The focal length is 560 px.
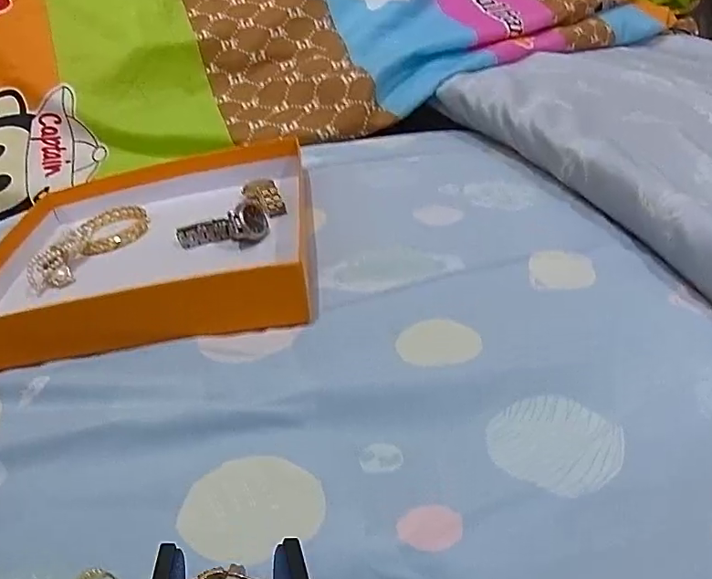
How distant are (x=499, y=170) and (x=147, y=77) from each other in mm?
355

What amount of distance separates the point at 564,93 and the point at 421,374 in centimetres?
33.6

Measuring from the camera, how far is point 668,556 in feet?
0.450

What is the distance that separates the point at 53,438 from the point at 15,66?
48.9cm

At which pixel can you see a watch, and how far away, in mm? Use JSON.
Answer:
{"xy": [237, 221], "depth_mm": 335}

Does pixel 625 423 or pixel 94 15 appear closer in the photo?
pixel 625 423

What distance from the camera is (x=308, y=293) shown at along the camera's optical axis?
0.255 m

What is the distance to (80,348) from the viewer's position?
0.802ft

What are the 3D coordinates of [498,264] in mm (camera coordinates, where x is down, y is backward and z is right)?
(-15, -281, 72)

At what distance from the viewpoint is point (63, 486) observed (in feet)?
0.585

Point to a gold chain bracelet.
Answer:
(99, 231)

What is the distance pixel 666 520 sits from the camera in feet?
0.485

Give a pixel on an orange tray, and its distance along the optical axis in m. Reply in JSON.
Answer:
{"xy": [136, 325], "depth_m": 0.242}

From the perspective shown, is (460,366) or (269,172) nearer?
(460,366)

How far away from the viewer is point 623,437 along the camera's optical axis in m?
0.178

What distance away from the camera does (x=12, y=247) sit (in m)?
0.342

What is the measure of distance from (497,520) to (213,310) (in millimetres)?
148

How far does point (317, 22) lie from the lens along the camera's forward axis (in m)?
0.555

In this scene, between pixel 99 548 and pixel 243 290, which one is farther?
pixel 243 290

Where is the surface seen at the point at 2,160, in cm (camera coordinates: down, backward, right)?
(-15.1, -48.4, -34.2)
